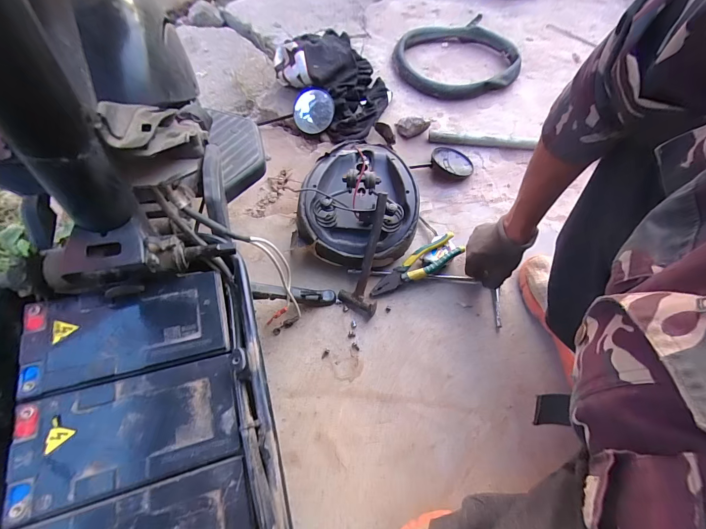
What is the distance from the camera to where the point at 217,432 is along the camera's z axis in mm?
313

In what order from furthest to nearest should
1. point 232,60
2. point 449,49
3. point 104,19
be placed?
point 232,60, point 449,49, point 104,19

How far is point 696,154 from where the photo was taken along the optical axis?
0.225 meters

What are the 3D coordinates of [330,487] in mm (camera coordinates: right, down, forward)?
(-32, 331, 474)

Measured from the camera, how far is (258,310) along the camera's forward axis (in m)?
0.588

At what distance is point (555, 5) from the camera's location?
996 millimetres

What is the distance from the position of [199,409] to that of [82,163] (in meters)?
0.242

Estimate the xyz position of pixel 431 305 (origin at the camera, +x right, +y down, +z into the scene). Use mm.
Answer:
(150, 78, 603)

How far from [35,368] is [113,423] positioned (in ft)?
0.306

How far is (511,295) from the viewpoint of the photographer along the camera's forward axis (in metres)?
0.611

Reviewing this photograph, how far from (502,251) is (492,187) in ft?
0.884

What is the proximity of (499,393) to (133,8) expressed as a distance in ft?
2.498

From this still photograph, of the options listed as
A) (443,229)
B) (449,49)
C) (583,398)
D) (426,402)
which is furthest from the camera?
(449,49)

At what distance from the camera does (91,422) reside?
0.301m

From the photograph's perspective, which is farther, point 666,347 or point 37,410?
point 37,410

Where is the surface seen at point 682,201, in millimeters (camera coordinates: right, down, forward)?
(214, -40, 203)

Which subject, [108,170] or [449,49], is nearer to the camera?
[108,170]

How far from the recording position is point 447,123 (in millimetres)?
813

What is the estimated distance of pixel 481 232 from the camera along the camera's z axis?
22.43 inches

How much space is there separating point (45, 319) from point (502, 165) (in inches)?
33.16

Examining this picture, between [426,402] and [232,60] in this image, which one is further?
[232,60]

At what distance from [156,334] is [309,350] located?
0.267 metres

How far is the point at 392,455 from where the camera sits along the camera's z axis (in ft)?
1.626
